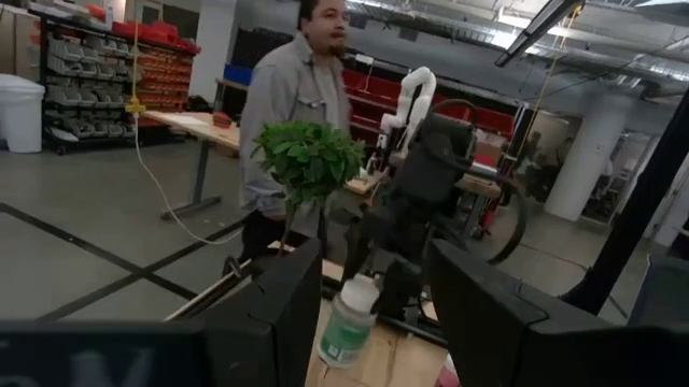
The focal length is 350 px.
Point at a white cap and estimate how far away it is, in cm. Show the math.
Pixel: (360, 294)
Edge pixels: (343, 286), (374, 301)
Span in the image = √((374 − 343)² + (301 − 286)²) = 34 px
Actual span ≈ 4.5 cm
Distance from the camera = focal length × actual span ÷ span in the image = 350 × 4.5 ÷ 34 = 46.3 cm
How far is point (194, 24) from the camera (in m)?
4.688
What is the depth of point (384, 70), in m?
3.755
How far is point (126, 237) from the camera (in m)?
2.248
